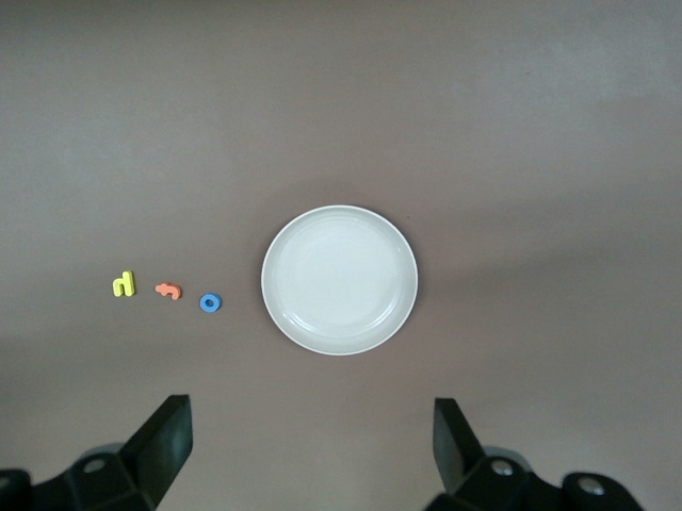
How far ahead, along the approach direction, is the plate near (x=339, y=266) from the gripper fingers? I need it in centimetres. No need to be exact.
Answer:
38
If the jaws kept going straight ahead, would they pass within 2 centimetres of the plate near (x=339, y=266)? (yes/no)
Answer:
yes
